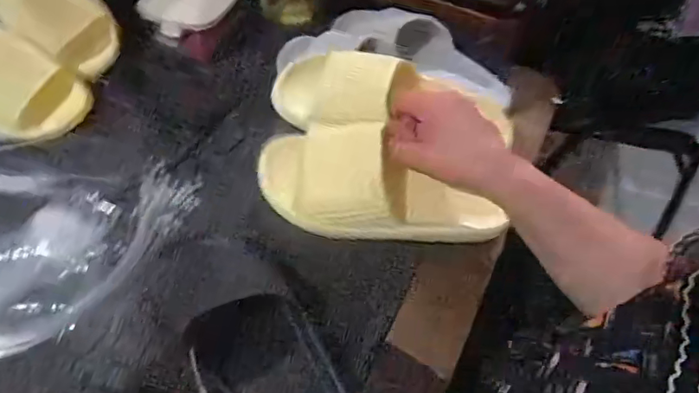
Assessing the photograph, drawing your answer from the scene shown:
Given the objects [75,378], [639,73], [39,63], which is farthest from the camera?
[639,73]

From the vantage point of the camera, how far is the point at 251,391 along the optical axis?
436 millimetres

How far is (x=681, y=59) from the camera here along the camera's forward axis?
803 mm

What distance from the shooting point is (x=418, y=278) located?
1.699 ft

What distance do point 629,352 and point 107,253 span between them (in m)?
0.46

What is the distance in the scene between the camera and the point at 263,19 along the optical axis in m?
0.74

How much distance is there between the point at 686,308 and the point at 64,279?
1.653ft

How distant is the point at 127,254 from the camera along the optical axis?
1.712ft

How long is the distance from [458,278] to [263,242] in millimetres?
199

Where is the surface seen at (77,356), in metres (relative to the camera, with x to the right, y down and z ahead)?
(-0.237, 0.139, 0.459)

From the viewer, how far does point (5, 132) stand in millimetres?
606

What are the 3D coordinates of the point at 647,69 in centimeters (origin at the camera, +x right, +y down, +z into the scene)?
(46.3, -19.7, 82.0)

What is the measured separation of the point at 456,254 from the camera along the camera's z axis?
52.8 cm

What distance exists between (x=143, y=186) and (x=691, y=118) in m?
0.88

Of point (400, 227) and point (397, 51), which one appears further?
point (397, 51)

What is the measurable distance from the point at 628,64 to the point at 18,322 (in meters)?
0.86

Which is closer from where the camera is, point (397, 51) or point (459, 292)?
point (459, 292)

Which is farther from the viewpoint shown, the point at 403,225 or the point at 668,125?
the point at 668,125

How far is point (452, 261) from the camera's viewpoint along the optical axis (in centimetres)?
52.5

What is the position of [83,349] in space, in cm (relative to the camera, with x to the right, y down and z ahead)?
(-23.4, 13.4, 46.5)

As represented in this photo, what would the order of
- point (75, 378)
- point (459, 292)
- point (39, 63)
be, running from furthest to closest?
point (39, 63)
point (459, 292)
point (75, 378)

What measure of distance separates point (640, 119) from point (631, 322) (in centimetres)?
74.2

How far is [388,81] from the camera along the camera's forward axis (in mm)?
507
